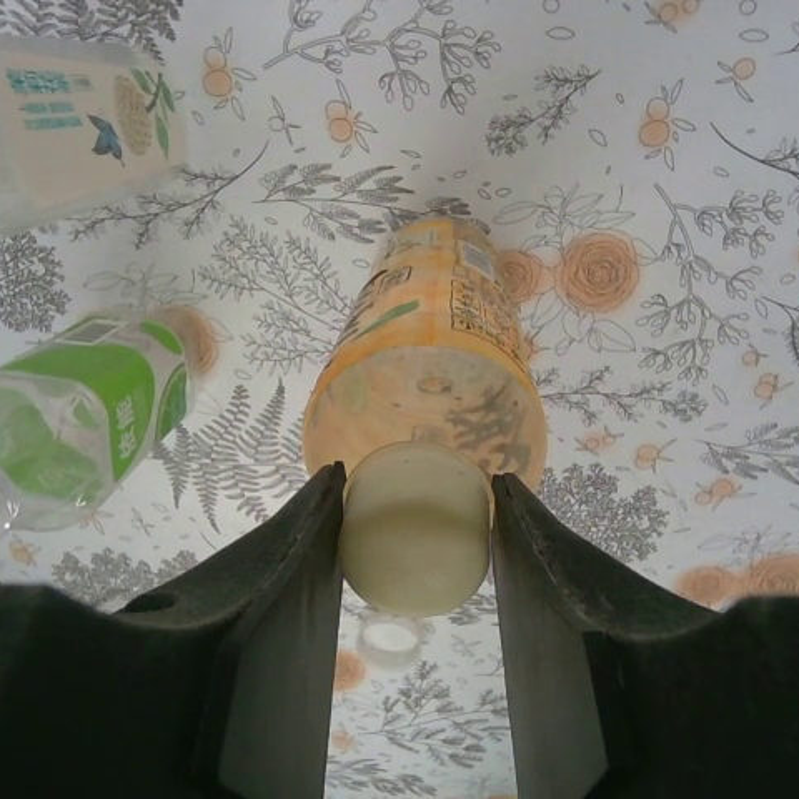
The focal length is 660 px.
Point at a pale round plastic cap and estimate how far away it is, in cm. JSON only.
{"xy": [416, 541], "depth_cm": 12.9}
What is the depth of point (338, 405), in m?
0.167
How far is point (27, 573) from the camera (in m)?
0.419
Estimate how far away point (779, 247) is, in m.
0.303
